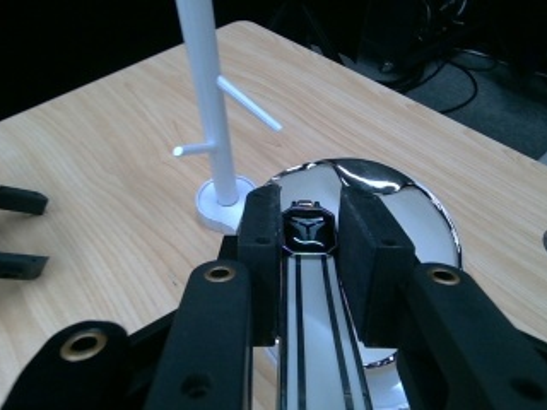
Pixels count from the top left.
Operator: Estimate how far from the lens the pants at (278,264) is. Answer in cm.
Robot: I can't find the pants in this picture.
